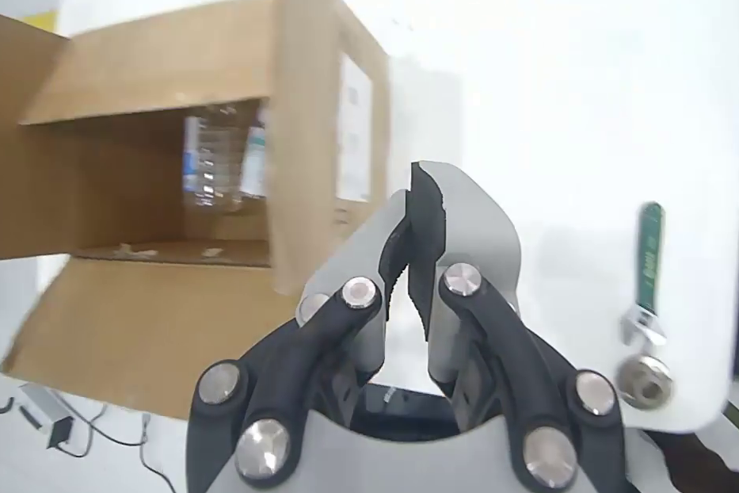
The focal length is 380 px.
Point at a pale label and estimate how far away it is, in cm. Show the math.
Pixel: (352, 135)
Edges: (353, 200), (355, 64)
Size in the image = sqrt((355 - 353)^2 + (200 - 64)^2) = 136 px
Real size ≈ 12.7 cm
Distance = focal length * real size / size in the image = 380 * 12.7 / 136 = 35.5 cm
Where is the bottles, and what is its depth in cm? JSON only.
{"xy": [218, 154], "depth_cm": 45.8}
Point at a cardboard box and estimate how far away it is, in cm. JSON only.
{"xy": [160, 59], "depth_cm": 32.4}
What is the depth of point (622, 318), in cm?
39.3
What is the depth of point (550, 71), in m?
0.420
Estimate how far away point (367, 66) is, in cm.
38.4
